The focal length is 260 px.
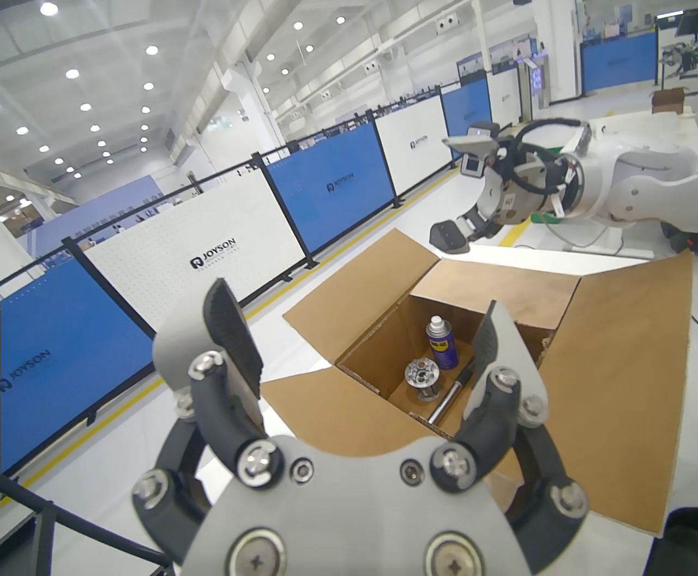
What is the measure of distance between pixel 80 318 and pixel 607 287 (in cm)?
259.1

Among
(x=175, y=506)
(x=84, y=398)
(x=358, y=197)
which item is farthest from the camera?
(x=358, y=197)

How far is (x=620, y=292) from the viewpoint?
0.28 m

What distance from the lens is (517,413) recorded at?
73mm

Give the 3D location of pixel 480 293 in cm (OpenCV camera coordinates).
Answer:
(19.3, 0.8, 40.3)

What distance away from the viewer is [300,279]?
101.95 inches

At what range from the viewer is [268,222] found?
234.6cm

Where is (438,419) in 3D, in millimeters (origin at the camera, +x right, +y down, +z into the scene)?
(132, 211, 413)

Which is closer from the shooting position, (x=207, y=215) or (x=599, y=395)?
(x=599, y=395)

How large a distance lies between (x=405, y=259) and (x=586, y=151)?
30.8 centimetres

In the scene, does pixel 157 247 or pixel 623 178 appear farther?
pixel 157 247

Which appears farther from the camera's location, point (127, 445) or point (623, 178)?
point (127, 445)

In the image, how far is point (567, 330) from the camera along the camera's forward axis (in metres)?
0.29

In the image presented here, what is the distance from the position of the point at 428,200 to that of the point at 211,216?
233.6 cm

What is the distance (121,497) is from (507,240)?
282.6 cm

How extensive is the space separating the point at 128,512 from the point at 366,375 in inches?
63.21

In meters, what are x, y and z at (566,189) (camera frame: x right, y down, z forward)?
(0.227, -0.107, 0.271)

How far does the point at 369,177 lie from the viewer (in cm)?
292.4

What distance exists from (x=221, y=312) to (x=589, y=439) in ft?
0.88

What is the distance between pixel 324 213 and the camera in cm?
267.7

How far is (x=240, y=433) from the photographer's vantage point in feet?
0.21

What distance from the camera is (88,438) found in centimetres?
168.8

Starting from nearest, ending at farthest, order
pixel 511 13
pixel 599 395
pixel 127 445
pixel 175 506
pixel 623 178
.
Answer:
pixel 175 506 → pixel 599 395 → pixel 623 178 → pixel 127 445 → pixel 511 13
